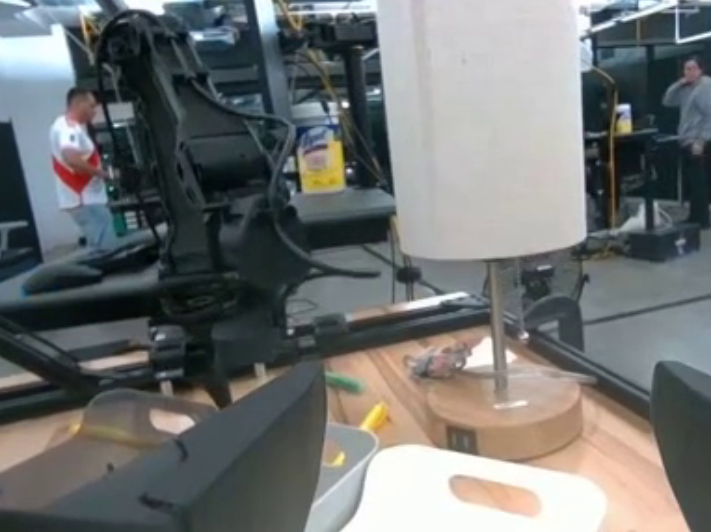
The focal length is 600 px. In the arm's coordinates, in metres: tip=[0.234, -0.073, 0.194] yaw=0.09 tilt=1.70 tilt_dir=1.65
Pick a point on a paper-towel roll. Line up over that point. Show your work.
Paper-towel roll: at (481, 64)
Spot straight below the gripper: below the picture
Error right in the picture ≈ 0.028 m
Error up in the picture ≈ 0.317 m
Picture right, in the arm's axes = (cos(yaw), sin(yaw)) = (cos(0.09), sin(0.09)) = (0.996, 0.090)
Picture up, in the arm's axes = (-sin(yaw), cos(yaw)) = (-0.090, 0.996)
Move = error right * picture right + error up * picture up = 0.028 * (0.996, 0.090) + 0.317 * (-0.090, 0.996) = (-0.001, 0.318) m
New position = tip + move = (0.234, -0.073) + (-0.001, 0.318) = (0.233, 0.245) m
Distance to move = sqrt((-0.001)^2 + 0.318^2) = 0.318 m
Lined up to begin with (within 0.02 m)? 0.318 >= 0.02, so no
